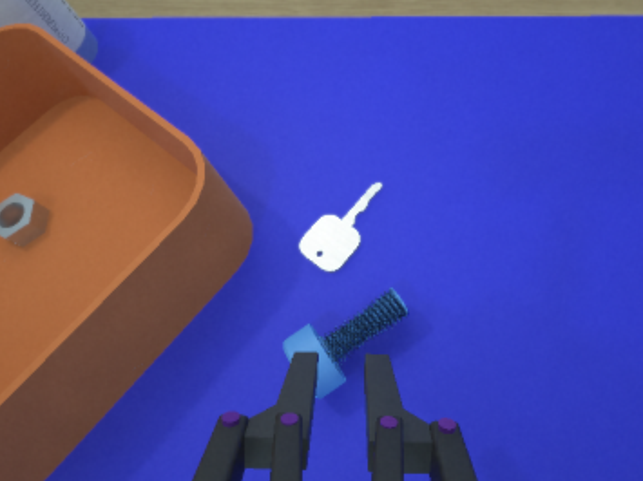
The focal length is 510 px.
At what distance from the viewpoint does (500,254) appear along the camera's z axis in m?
0.25

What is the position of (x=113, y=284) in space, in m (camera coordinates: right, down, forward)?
(-0.085, 0.018, 0.214)

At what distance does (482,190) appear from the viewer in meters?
0.26

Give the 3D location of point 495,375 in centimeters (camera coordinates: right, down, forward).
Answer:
(7.9, 6.1, 22.8)

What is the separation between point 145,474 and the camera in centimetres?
24.5

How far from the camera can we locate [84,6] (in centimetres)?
171.7

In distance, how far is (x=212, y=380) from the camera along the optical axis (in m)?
0.26

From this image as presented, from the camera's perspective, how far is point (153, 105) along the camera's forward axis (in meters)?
0.34

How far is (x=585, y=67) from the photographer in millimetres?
280

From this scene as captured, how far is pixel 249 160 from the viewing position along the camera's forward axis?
0.998 feet
